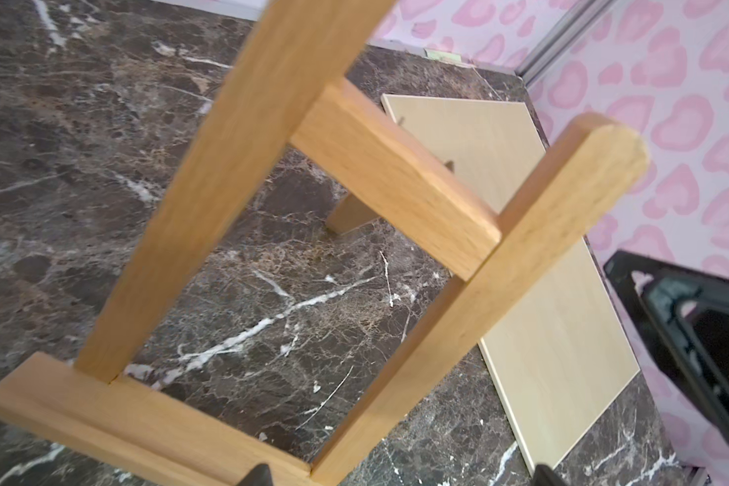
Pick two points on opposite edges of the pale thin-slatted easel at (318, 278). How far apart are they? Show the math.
True span ≈ 12.4 cm
Opposite edges: (177, 173), (446, 372)
Apparent span = √((446 − 177)² + (372 − 173)²) = 335 px
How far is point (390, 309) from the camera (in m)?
0.329
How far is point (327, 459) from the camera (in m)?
0.195
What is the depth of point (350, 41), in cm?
8.9
